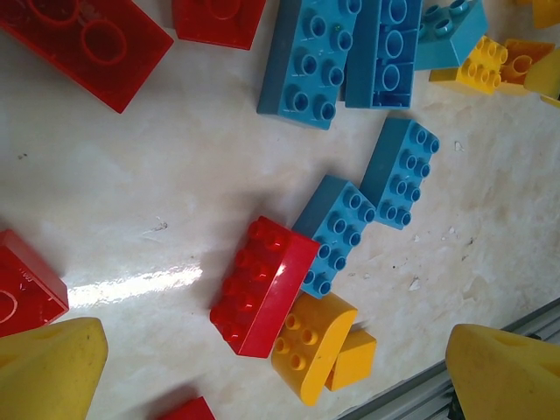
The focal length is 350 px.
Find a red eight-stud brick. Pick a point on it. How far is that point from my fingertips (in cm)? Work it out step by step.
Where the fingertips would meet: at (277, 338), depth ≈ 9.4 cm
Red eight-stud brick: at (263, 283), depth ≈ 16.2 cm
Forward = object depth - fingertip depth = 16.2 - 9.4 = 6.8 cm
Right of the fingertips ≈ -0.6 cm
Down from the fingertips ≈ -0.1 cm
Straight-line distance = √(forward² + right² + down²) = √(6.8² + (-0.6)² + (-0.1)²) = 6.8 cm
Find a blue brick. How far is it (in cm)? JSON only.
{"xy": [337, 231], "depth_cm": 18.7}
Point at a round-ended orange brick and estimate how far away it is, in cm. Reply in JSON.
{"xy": [311, 342], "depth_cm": 19.1}
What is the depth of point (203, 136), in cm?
15.6
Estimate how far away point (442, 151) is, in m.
0.256
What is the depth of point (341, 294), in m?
0.237
